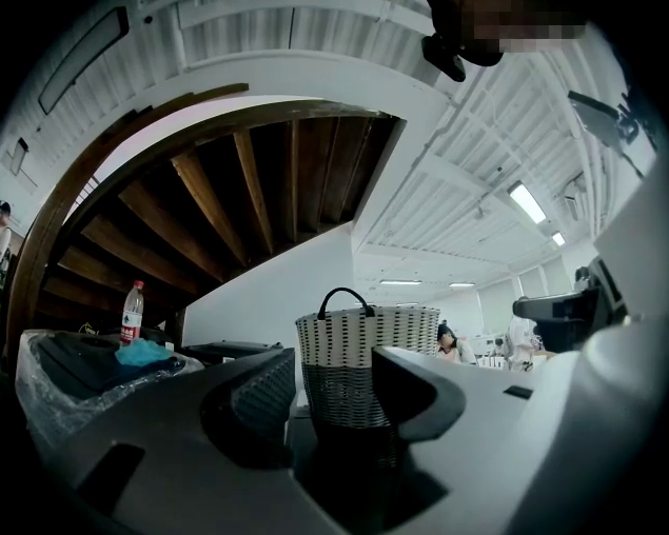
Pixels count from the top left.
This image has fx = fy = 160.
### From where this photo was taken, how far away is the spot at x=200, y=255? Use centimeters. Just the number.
99.5

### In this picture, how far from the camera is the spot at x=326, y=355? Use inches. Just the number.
14.1

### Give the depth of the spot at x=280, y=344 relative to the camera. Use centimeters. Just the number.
112.1

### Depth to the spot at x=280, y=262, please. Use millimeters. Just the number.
1624

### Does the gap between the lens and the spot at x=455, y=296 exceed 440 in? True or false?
False.

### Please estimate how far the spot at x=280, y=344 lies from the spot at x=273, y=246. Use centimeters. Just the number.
95.0

